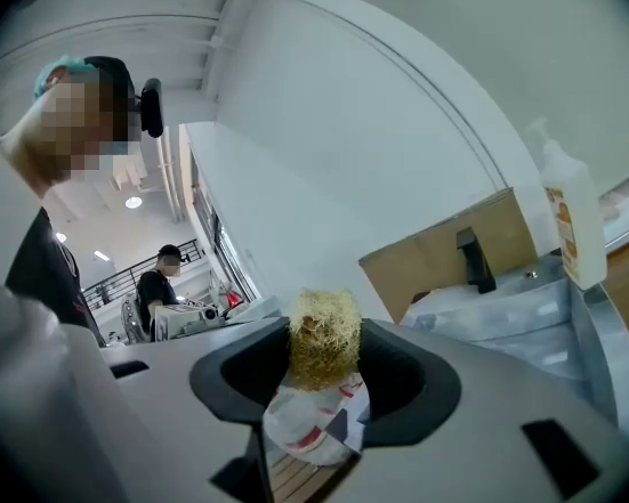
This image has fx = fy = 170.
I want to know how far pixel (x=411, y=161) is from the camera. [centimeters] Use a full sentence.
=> In camera coordinates, pixel (x=411, y=161) has a depth of 44.4 centimeters.
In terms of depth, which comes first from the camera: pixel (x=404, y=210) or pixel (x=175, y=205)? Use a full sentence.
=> Of pixel (x=404, y=210) and pixel (x=175, y=205), the lower depth value goes to pixel (x=404, y=210).
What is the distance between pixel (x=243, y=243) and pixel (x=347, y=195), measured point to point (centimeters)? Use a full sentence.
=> In the real scene, pixel (x=243, y=243) and pixel (x=347, y=195) are separated by 157.5 centimeters, point to point.
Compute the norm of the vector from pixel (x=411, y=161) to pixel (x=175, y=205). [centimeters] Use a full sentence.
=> The distance from pixel (x=411, y=161) to pixel (x=175, y=205) is 743.1 centimeters.
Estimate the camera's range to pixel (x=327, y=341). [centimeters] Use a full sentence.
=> In this image, the depth of pixel (x=327, y=341) is roughly 8.2 centimeters.
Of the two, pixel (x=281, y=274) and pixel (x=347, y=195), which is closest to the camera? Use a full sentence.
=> Between pixel (x=281, y=274) and pixel (x=347, y=195), the one more in the foreground is pixel (x=347, y=195).
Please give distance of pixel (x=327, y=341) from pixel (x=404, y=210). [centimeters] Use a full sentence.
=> The distance of pixel (x=327, y=341) from pixel (x=404, y=210) is about 56.7 centimeters.
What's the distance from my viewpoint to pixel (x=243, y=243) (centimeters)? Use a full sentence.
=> From the viewpoint of this photo, pixel (x=243, y=243) is 192.0 centimeters away.
